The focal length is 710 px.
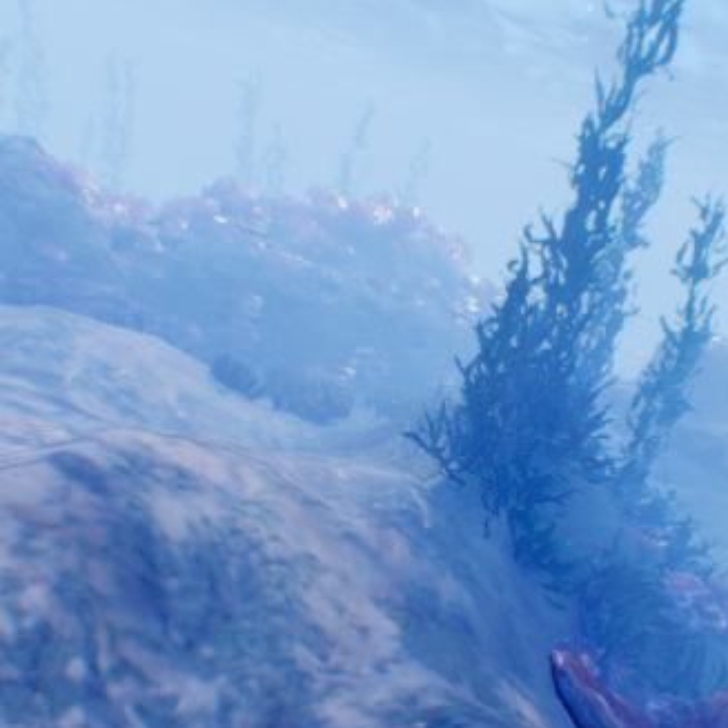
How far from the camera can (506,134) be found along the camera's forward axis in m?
67.8

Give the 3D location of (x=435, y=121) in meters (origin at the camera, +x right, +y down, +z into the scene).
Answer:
(7.66, -23.86, 75.74)

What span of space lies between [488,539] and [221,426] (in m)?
5.54

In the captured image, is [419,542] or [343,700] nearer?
[343,700]

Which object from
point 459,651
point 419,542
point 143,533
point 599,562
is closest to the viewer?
point 143,533

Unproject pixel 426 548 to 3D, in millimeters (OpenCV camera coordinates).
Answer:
(674, 1979, 7264)

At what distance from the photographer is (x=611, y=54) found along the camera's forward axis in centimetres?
3086

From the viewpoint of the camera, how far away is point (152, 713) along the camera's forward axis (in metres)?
4.10

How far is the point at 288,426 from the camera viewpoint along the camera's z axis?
13796 millimetres

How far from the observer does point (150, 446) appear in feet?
18.7

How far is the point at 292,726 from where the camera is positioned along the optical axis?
4.29 metres

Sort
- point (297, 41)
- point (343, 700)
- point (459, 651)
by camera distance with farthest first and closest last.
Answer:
point (297, 41)
point (459, 651)
point (343, 700)

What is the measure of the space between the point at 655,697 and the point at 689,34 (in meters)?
24.2

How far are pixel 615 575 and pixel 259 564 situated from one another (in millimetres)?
5828

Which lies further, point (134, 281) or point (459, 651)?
point (134, 281)

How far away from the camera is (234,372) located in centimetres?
1415

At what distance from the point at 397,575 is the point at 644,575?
15.6ft

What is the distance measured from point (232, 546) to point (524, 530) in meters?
4.97

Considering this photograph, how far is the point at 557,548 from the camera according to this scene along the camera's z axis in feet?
28.5

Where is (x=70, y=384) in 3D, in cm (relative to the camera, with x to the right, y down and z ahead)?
(-431, 40, 1110)

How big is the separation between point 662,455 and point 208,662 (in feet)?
53.1

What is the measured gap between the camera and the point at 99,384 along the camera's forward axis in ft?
37.3

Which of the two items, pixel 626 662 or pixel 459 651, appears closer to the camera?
pixel 459 651
